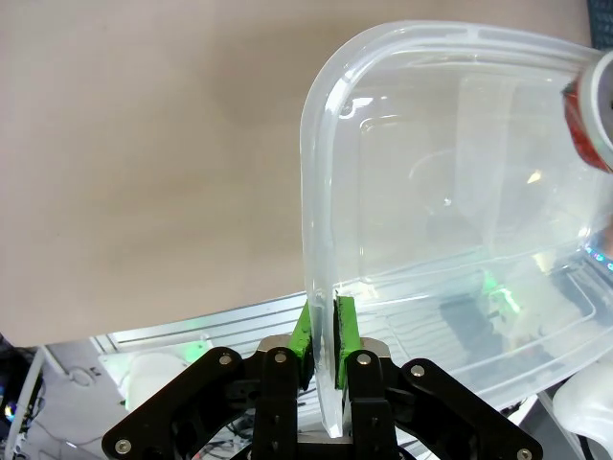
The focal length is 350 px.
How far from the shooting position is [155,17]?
241 mm

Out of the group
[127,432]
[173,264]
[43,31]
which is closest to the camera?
[127,432]

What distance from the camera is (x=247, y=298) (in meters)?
0.409

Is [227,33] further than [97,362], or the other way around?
[97,362]

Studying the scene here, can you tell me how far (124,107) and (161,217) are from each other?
0.117 meters

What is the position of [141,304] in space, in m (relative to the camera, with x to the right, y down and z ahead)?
(-0.201, 0.084, 0.384)

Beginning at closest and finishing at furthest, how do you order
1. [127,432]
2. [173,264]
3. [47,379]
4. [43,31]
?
[127,432], [43,31], [173,264], [47,379]

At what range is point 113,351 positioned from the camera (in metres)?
0.597

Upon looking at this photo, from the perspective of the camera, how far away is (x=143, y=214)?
329 millimetres

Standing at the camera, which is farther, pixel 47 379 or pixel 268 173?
pixel 47 379

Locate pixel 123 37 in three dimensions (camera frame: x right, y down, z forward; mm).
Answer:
(-162, -174, 242)

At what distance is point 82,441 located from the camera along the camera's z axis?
1902mm

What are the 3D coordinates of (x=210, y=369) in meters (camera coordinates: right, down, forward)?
(-0.031, 0.043, 0.102)

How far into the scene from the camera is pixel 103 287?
36.1 cm

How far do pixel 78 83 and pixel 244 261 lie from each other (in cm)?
25.7

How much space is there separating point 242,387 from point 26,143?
1.108 ft

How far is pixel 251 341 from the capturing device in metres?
0.645

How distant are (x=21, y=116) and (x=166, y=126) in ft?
0.529

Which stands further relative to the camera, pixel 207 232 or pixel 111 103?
pixel 207 232

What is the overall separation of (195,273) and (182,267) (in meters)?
0.017

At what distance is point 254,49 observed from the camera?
275mm

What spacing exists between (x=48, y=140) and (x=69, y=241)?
4.58 inches

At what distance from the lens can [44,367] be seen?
1.497 m
